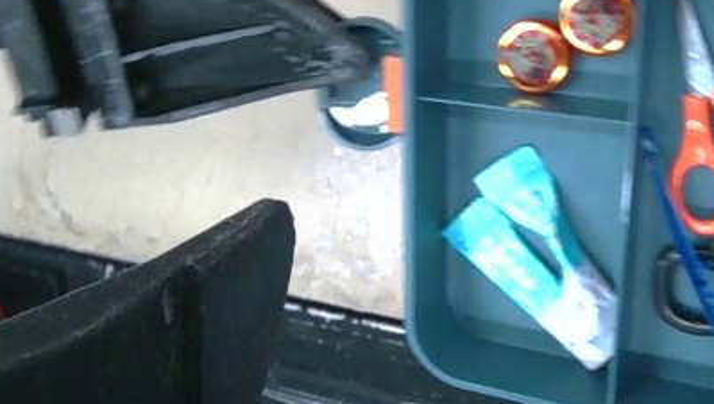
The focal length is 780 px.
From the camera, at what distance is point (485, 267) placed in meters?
0.292

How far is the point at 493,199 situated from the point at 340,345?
9.13 inches

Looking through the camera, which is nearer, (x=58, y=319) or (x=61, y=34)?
(x=58, y=319)

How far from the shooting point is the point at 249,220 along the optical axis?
0.137m

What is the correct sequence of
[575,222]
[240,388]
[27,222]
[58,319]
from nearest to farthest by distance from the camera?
[58,319] < [240,388] < [575,222] < [27,222]

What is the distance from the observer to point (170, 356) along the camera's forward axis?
0.358 ft

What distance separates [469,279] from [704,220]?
0.095m

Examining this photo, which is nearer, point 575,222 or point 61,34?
point 61,34

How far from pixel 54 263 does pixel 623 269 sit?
17.68 inches

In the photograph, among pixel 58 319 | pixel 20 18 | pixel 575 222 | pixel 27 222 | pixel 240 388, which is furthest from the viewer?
pixel 27 222

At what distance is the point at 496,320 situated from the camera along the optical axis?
30.3 cm

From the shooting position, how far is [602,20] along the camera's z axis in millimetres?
236

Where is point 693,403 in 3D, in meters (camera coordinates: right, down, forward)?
(0.117, 0.071, 0.260)

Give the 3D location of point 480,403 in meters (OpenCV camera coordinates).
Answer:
(0.071, 0.115, 0.451)

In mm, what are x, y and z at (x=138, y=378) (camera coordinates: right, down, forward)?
(-25, 20, 101)

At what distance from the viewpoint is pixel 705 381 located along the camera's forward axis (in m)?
0.263

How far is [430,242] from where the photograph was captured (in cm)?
29.3

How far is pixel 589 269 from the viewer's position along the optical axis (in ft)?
0.892

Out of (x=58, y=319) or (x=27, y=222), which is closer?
(x=58, y=319)

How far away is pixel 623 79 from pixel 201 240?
16.7cm

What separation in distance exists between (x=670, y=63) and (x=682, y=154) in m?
0.030

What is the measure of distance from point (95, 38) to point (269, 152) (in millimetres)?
234

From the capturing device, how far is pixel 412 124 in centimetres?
27.1
